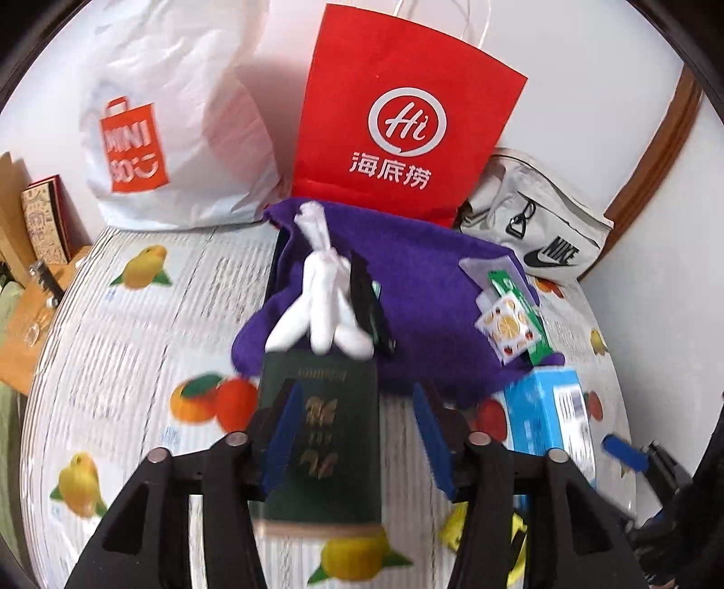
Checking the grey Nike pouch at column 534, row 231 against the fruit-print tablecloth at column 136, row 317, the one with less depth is the fruit-print tablecloth.
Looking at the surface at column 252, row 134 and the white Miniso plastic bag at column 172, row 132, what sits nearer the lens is the white Miniso plastic bag at column 172, row 132.
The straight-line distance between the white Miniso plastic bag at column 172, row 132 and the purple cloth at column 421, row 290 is 307 mm.
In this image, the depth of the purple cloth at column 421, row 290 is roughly 319 mm.
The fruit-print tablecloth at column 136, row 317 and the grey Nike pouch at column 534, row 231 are 522 mm apart.
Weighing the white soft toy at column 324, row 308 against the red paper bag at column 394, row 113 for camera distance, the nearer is the white soft toy.
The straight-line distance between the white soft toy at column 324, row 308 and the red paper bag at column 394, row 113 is 219 mm.
